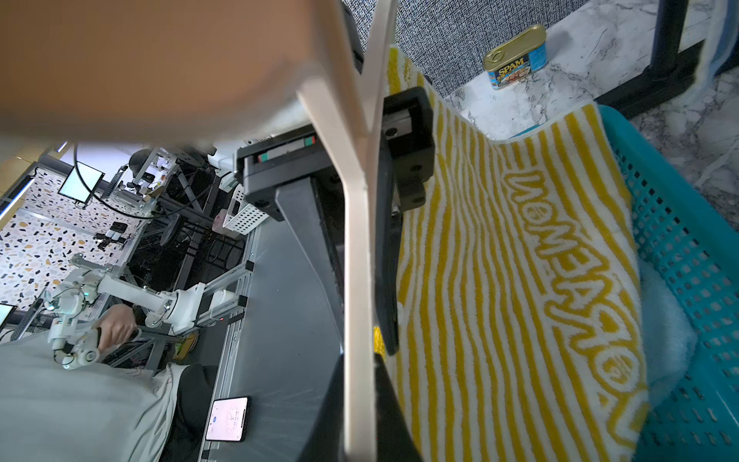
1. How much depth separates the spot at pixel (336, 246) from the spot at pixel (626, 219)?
13 cm.
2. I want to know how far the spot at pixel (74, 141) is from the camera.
5 cm.
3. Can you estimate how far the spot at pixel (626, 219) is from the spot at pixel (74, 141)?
37 cm.
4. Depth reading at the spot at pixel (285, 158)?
13 cm.
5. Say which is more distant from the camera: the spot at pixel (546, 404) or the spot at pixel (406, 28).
The spot at pixel (406, 28).
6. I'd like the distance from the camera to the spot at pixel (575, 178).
28 cm.
